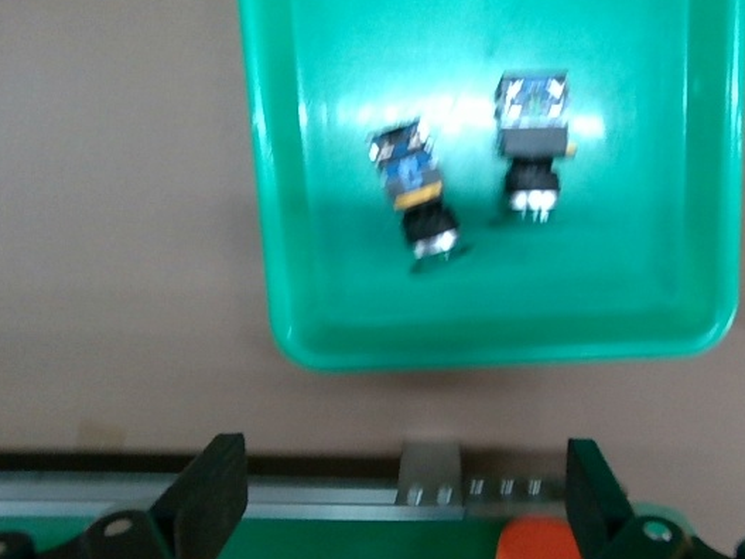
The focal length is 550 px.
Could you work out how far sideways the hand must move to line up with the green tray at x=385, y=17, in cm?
left 2.1 cm
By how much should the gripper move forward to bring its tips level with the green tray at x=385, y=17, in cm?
15.0 cm
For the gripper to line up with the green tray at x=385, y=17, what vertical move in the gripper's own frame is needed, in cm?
up 17.0 cm
